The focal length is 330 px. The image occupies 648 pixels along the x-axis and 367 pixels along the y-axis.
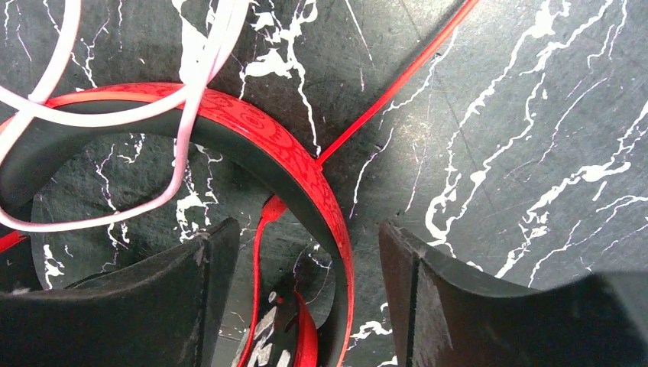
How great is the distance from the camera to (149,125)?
0.12m

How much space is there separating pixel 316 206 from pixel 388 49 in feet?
0.23

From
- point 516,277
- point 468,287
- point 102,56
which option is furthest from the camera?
point 516,277

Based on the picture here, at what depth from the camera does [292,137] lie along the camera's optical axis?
0.15 meters

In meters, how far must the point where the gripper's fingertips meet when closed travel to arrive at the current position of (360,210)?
0.04

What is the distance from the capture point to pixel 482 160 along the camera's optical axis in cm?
16.0

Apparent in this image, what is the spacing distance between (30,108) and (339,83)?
11.1 centimetres

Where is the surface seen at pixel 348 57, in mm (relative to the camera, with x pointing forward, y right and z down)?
(137, 10, -54)

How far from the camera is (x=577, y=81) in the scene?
0.14m

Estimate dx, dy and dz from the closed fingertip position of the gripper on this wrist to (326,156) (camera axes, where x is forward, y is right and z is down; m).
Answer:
(0.010, 0.009, -0.032)

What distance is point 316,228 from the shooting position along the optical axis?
0.441ft

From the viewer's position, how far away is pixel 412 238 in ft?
0.38

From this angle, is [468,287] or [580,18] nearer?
[468,287]

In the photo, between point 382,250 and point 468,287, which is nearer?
point 468,287

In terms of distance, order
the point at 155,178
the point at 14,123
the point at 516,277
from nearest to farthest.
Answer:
the point at 14,123 < the point at 155,178 < the point at 516,277

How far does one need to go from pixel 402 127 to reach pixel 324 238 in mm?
62

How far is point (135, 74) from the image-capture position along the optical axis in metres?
0.14

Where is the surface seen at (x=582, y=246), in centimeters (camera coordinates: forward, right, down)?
(18.6, 14.6, 3.4)

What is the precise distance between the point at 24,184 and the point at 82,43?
6.3cm

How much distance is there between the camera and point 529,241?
0.606ft

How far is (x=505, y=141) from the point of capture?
0.507ft

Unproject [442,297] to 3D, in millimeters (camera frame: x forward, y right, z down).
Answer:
(75, 27, 25)

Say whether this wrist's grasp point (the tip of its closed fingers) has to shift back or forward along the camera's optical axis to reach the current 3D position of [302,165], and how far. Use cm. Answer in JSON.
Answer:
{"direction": "back", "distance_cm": 2.0}

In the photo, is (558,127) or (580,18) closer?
(580,18)

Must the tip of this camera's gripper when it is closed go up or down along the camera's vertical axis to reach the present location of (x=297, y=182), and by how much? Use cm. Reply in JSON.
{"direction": "up", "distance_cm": 1.9}

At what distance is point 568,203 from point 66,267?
0.960 feet

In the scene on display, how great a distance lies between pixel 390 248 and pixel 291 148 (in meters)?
0.06
